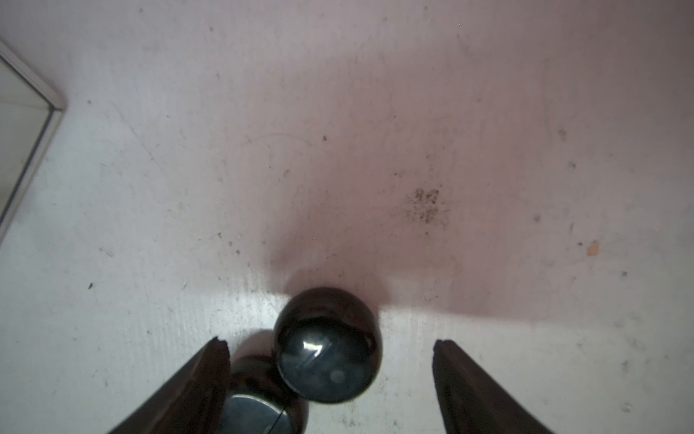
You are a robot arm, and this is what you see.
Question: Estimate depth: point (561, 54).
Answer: 8.9cm

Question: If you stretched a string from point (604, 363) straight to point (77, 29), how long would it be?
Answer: 26.6cm

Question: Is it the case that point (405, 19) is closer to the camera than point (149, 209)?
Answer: Yes

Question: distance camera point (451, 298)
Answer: 11.1cm

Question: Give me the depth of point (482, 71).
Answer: 9.2cm

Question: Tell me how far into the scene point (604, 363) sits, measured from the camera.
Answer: 11.0cm

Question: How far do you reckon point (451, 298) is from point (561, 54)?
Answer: 9.8cm

